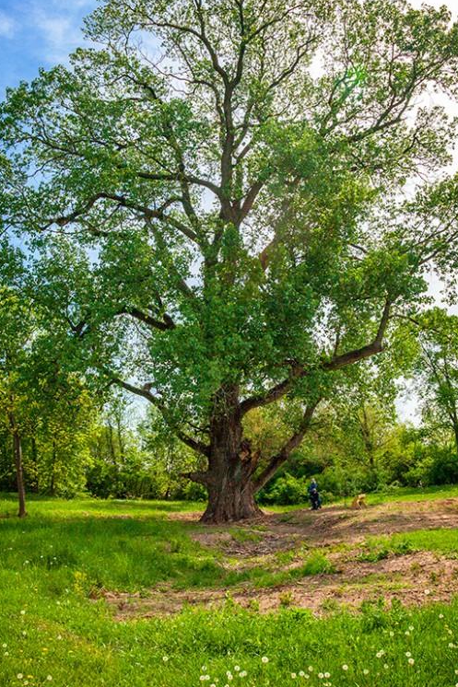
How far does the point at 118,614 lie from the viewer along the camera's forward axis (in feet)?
28.4

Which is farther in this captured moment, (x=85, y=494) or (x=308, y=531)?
(x=85, y=494)

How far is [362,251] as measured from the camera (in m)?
22.2

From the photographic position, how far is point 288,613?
758cm

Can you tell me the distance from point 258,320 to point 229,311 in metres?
1.12

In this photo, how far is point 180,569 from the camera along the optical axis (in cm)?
1226

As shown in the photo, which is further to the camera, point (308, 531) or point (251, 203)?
point (251, 203)

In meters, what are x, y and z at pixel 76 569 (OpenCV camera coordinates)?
(-3.31, 4.88, 10.77)

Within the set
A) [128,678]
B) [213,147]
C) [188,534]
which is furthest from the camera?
[213,147]

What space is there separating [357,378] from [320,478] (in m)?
18.6

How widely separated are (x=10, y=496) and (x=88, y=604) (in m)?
35.7

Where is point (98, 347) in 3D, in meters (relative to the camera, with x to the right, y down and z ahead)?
(-4.81, 0.14, 18.12)

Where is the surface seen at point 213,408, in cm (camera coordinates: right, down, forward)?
(-64, 266, 2040)

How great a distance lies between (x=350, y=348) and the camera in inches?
911

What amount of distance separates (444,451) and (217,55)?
1260 inches

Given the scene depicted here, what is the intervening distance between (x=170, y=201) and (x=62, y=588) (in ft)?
54.1

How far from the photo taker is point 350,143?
22.1 metres

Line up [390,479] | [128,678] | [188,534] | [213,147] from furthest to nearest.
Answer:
[390,479] > [213,147] > [188,534] > [128,678]

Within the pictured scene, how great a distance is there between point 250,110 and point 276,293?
10.2 m

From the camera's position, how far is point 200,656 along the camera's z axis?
6.21 meters

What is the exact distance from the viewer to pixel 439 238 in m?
20.6

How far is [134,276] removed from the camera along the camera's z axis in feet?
54.6

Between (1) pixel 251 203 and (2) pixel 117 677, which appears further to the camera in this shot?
(1) pixel 251 203
